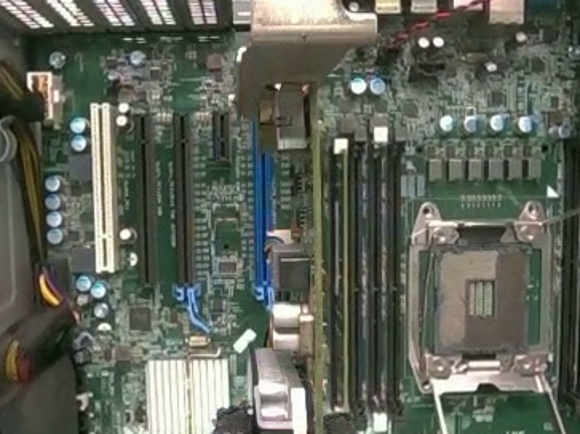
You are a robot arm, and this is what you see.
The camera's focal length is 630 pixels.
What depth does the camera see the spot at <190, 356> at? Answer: 32.8cm
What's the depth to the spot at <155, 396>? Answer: 32.8cm
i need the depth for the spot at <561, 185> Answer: 34.4cm
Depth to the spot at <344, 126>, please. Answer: 32.9cm
